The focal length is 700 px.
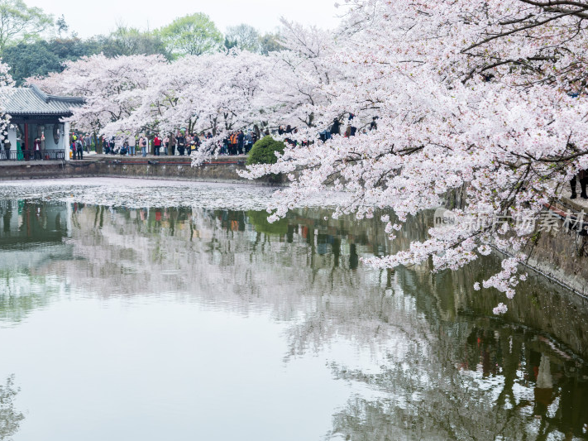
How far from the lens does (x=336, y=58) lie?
36.4 ft

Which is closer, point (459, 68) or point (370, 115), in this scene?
point (459, 68)

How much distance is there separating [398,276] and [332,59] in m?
5.05

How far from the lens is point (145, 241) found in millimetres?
18785

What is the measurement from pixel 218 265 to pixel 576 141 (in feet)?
34.0

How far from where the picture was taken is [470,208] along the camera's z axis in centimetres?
813

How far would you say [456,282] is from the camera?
45.9 ft

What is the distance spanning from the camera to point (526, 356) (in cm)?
950

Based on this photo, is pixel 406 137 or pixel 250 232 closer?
pixel 406 137

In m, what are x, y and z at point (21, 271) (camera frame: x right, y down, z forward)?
(-5.66, 1.07, 14.50)

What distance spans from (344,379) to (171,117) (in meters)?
36.1

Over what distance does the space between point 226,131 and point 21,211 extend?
1668cm

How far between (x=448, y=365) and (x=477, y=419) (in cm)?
165

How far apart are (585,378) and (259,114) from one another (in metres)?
31.6

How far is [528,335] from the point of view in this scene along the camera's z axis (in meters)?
10.5

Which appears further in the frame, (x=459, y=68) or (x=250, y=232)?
(x=250, y=232)

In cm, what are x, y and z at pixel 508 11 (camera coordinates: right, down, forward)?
(267, -259, 875)

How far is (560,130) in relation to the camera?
605 cm

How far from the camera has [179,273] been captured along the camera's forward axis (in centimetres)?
1441

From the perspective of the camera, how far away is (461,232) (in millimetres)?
7959

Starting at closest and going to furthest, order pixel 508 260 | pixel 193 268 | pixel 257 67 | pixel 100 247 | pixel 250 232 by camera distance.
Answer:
1. pixel 508 260
2. pixel 193 268
3. pixel 100 247
4. pixel 250 232
5. pixel 257 67

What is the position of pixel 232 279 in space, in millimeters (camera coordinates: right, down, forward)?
(-1223, 1173, 13979)

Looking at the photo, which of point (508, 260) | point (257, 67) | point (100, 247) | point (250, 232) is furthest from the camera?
point (257, 67)
